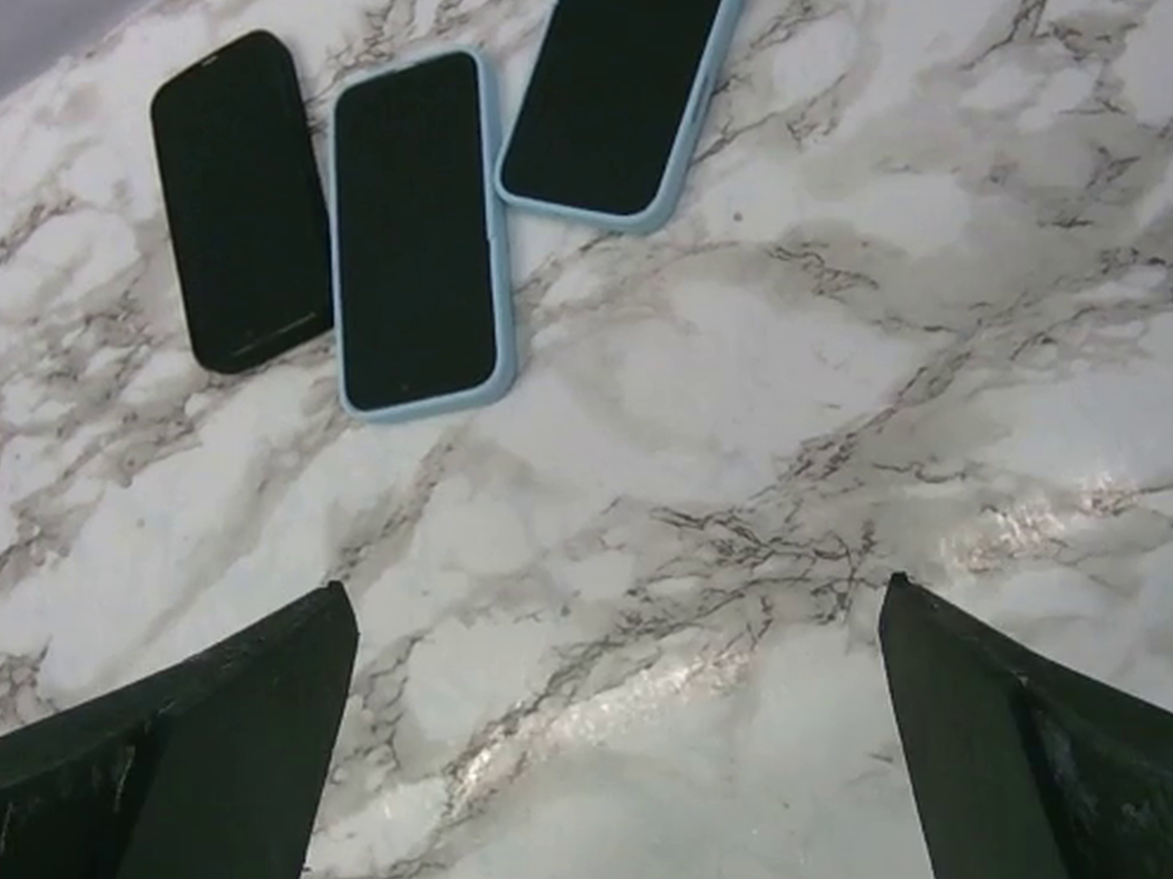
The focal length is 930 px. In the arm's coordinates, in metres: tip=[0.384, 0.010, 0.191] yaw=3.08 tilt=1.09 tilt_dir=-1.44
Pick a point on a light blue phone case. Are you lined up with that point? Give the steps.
Light blue phone case: at (501, 380)
Where the gripper would land if lowered vertically: (812, 633)
Error right in the image ≈ -0.113 m
Error up in the image ≈ 0.097 m
Image right, in the arm's axes = (cos(yaw), sin(yaw)) = (cos(3.08), sin(3.08)) = (-0.998, 0.062)
Image up, in the arm's axes = (-sin(yaw), cos(yaw)) = (-0.062, -0.998)
Move = error right × image right + error up × image up = -0.113 × (-0.998, 0.062) + 0.097 × (-0.062, -0.998) = (0.107, -0.104) m
New position = tip + move = (0.384, 0.010) + (0.107, -0.104) = (0.491, -0.094) m
Distance to move = √(0.107² + (-0.104)²) = 0.149 m
Lined up (within 0.02 m)? 0.149 ≥ 0.02, so no
